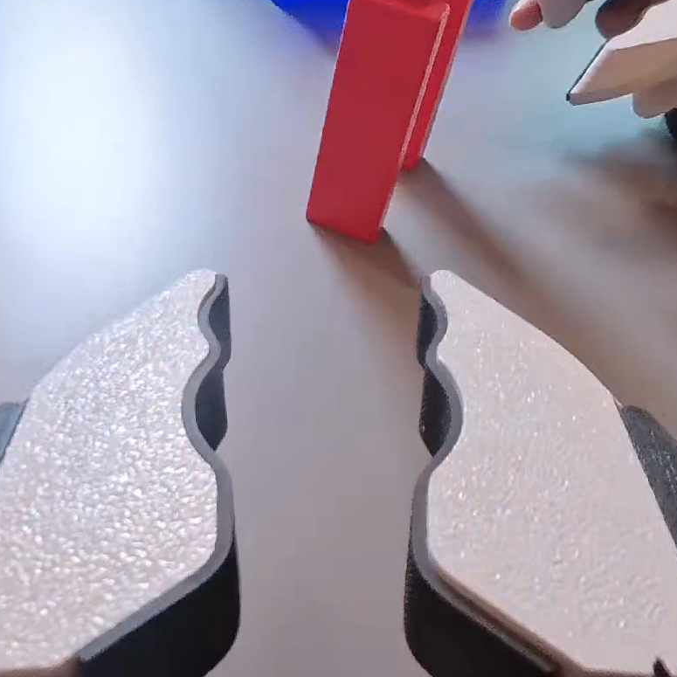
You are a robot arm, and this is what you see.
> What's the distance from my viewpoint to the spot at (104, 373) in meters? Just the number.
0.098
> Which is nearer in depth, the spot at (215, 164) or the spot at (383, 634)?
spot at (383, 634)
> Roughly how far is the spot at (104, 373) from the spot at (387, 259) in the actual scene in meters? Just the number.
0.187
> What's the distance from my viewpoint to the spot at (314, 637) in meters? Just the number.
0.175
> For this image, determine the depth of the spot at (387, 259). Use meters. Just the number.
0.274
> How far away from the viewer does the spot at (214, 139) sit in meters? Just the number.
0.303
